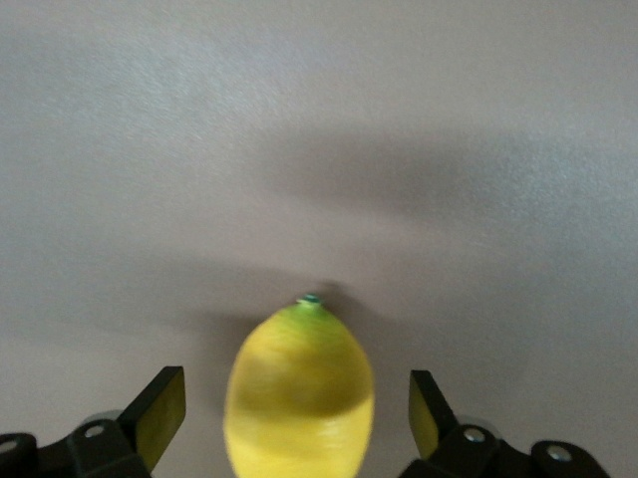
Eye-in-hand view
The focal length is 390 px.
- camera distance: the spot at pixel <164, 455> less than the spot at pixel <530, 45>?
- No
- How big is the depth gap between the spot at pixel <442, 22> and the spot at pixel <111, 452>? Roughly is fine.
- The front-to-back separation from the spot at pixel <111, 452> back to the spot at pixel <442, 22> is 6 cm.
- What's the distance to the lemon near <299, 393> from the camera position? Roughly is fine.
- From where the picture was taken, the lemon near <299, 393> is about 14 cm away.
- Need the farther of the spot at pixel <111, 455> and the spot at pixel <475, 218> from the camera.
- For the spot at pixel <111, 455> versus the spot at pixel <475, 218>, the deeper object is the spot at pixel <475, 218>.
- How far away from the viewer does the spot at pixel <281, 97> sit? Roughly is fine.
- The estimated depth of the spot at pixel <281, 97> from the camera is 16 cm.
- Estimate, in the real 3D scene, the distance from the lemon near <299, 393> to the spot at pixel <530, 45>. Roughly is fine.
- As the crow flies, the lemon near <299, 393> to the spot at pixel <530, 45> is 17 cm.
